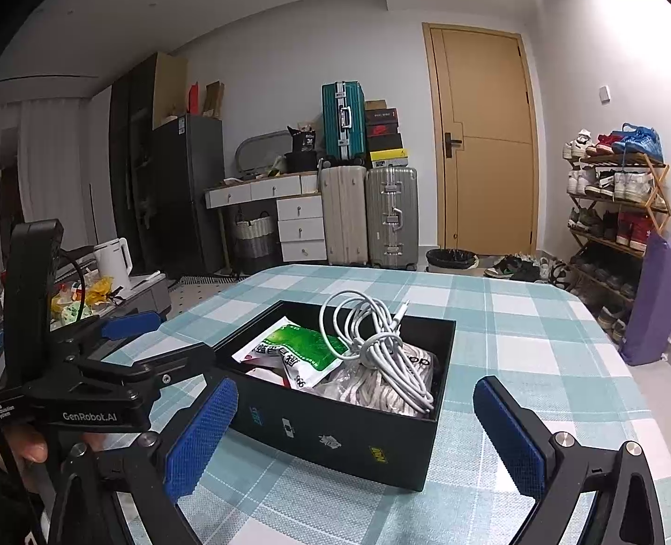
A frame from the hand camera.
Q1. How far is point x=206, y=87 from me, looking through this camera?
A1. Approx. 228 cm

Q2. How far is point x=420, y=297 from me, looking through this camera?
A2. Approx. 46 cm

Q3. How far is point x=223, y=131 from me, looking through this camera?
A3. Approx. 240 cm

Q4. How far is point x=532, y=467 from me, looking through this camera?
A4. Approx. 5 cm

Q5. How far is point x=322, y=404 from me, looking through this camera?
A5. Approx. 15 cm

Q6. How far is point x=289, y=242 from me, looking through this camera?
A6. Approx. 213 cm

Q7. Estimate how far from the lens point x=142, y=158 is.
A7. Approx. 220 cm

